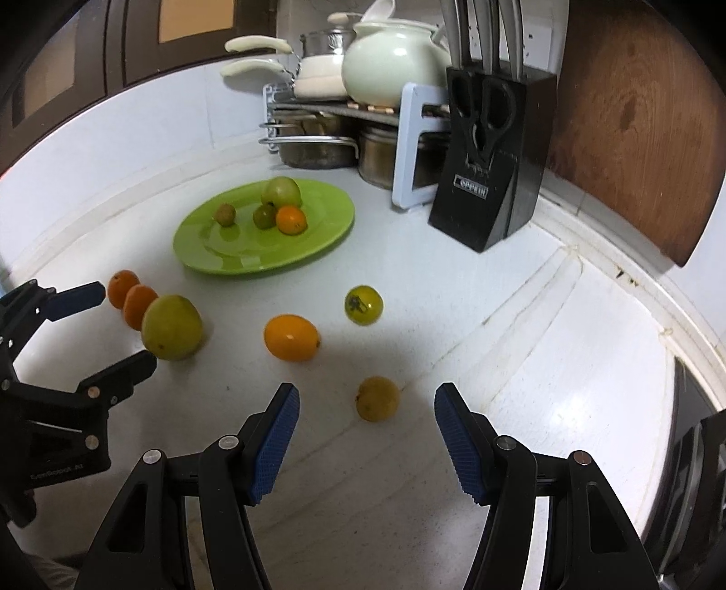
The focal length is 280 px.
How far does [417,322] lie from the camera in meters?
0.22

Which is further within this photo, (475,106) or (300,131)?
(300,131)

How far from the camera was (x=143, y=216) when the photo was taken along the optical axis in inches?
13.86

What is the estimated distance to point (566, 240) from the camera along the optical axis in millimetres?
343

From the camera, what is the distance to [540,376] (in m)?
0.19

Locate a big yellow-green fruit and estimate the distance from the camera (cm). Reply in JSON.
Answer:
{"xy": [171, 327], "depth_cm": 15.8}

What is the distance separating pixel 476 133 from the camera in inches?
8.75

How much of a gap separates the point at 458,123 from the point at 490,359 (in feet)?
0.78

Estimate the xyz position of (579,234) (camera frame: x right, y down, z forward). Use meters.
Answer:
(0.320, -0.116, 0.322)

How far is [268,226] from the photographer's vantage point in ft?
0.98

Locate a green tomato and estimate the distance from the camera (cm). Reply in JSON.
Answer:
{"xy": [363, 304], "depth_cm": 20.2}

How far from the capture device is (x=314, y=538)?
0.375 ft

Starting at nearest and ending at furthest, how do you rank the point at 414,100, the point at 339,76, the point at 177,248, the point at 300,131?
the point at 414,100
the point at 177,248
the point at 339,76
the point at 300,131

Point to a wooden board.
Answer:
(635, 113)

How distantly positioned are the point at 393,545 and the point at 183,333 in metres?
0.19

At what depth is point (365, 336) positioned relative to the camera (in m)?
0.21

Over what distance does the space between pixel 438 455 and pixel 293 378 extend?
4.25 inches

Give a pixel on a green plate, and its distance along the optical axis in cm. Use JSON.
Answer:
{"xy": [318, 245], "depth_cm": 25.5}

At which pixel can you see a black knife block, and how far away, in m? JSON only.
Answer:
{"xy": [490, 158], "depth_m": 0.234}

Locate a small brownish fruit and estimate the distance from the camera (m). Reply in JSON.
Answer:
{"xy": [377, 399], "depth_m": 0.154}

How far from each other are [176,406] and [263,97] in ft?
2.00

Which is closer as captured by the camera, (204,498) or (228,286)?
(204,498)

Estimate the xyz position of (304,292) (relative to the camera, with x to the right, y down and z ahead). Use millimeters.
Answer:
(-55, -17, 241)
